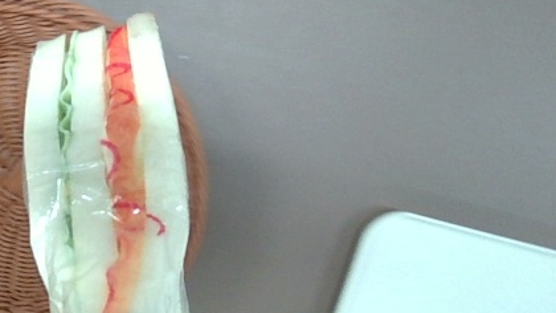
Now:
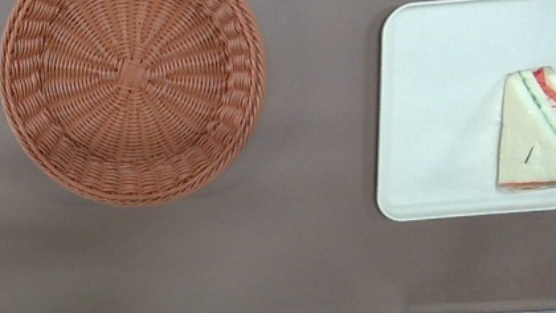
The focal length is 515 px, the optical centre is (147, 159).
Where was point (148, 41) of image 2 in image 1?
hidden
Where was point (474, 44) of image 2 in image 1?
[470, 286]
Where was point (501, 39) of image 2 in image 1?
[503, 291]
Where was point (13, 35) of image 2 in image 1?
out of view
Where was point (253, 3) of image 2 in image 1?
[214, 141]
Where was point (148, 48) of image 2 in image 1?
hidden
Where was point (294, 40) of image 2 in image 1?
[252, 205]
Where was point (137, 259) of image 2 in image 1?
out of view
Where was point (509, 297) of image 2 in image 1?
out of view
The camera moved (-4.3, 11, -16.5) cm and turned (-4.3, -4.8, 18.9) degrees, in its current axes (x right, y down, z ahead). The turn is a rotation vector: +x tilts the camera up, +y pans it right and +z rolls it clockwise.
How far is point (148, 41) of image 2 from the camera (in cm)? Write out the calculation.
Match in image 1: hidden, so can't triangulate
Estimated depth ≈ 59.2 cm
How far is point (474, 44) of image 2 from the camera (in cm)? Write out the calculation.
Match in image 1: (470, 286)
Lens distortion: small
Corrected for the turn = (470, 286) rotated by (4.3, 4.8, -18.9) degrees = (549, 129)
Shift in y = 129 - 44 = 85 px
Pixels from centre = 129 - 159 = -30 px
Depth = (focal length · move down - pixels from centre · move ahead) / shift = (515 · 11 - (-30) · (-16.5)) / 85 = (5665 - 495) / 85 = 5170 / 85 = 60.8 cm
